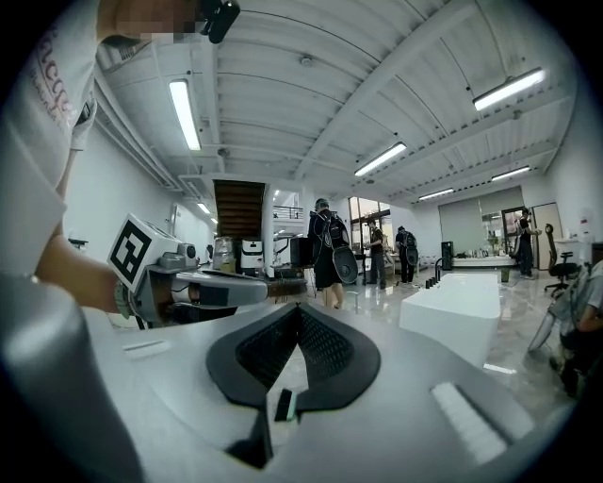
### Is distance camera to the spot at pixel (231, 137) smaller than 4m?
yes

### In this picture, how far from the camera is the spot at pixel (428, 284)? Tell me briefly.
That's 1.09m.

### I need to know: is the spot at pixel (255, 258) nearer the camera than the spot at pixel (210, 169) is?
no

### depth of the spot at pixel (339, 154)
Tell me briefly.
That's 2.52m.

